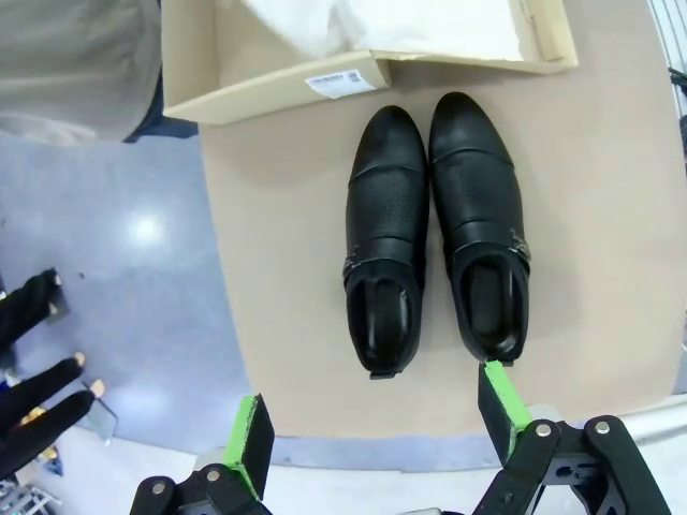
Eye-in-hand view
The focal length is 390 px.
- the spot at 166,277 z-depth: 5.1 feet
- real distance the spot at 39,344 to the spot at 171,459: 3.9 feet
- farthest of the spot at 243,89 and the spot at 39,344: the spot at 39,344
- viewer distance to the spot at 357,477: 4.9 feet
